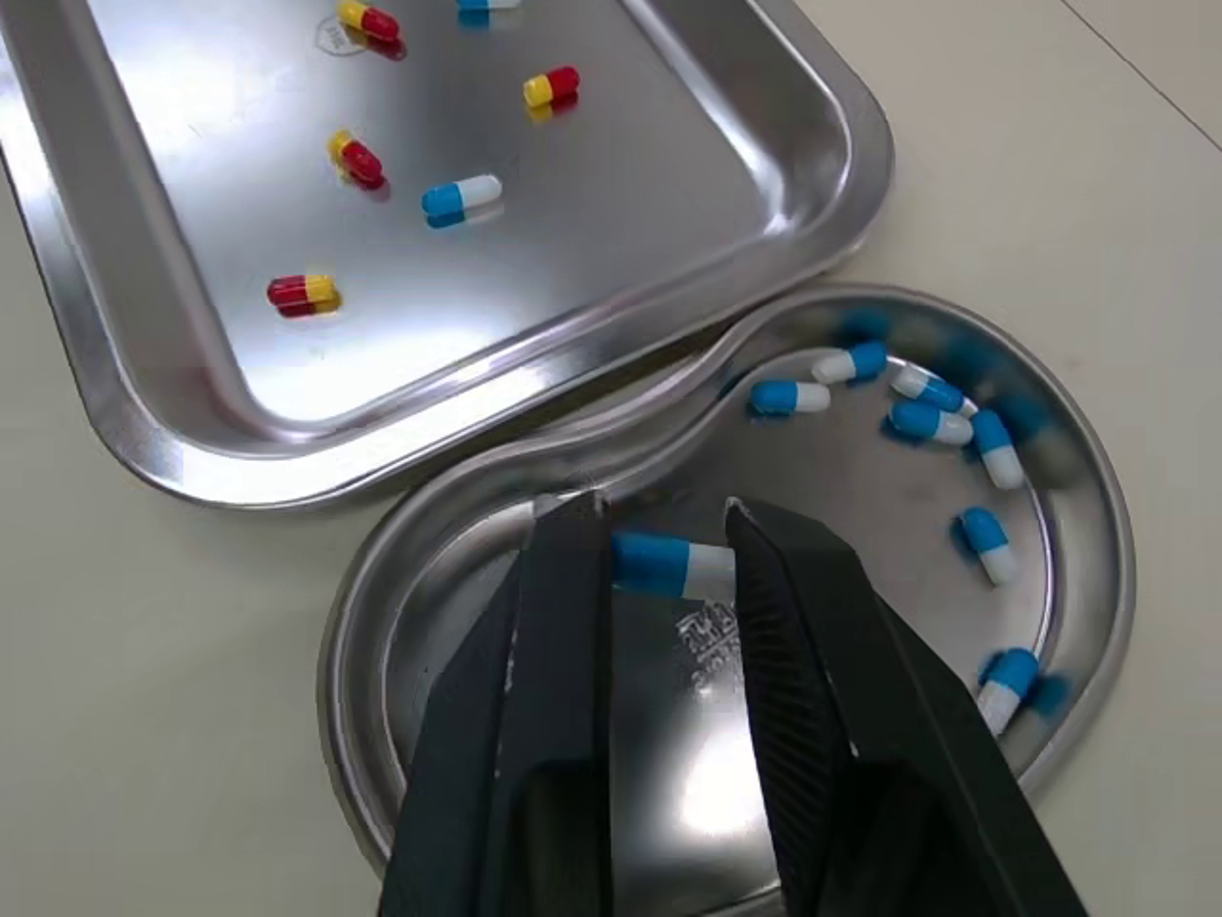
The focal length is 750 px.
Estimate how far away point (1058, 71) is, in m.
0.244
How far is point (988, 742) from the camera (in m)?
0.063
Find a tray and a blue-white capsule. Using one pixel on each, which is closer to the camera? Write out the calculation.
Tray: pixel (715, 170), depth ≈ 22.9 cm
Blue-white capsule: pixel (655, 564), depth ≈ 10.2 cm
Compare the depths: 10.2 < 22.9
Closer: blue-white capsule
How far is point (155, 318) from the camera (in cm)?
18.4
